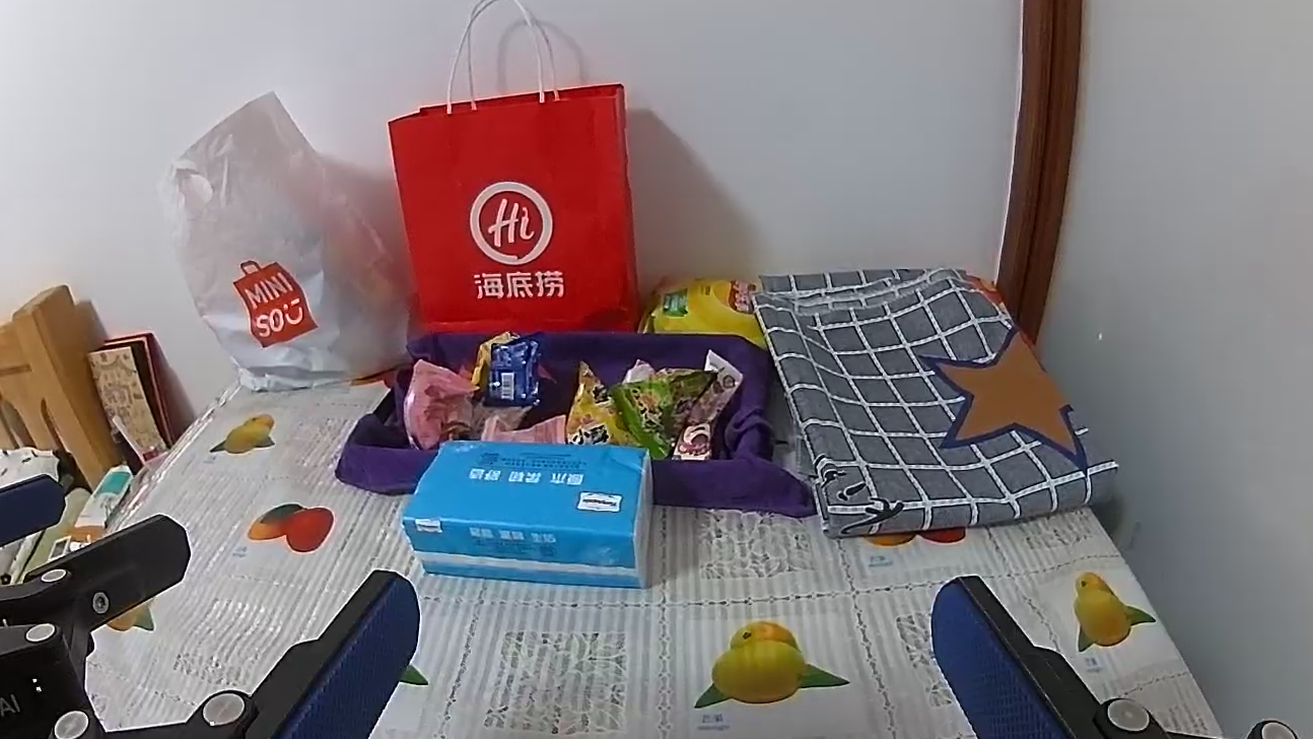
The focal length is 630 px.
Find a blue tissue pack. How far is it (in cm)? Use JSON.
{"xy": [564, 515], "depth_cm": 37.1}
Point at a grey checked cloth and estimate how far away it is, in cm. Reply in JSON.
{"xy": [857, 340], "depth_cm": 60.1}
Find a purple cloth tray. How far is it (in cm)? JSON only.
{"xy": [378, 460], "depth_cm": 46.1}
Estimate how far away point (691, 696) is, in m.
0.32
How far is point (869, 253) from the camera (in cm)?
70.7
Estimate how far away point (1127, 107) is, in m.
0.45
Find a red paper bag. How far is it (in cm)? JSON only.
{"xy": [513, 189], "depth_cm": 55.2}
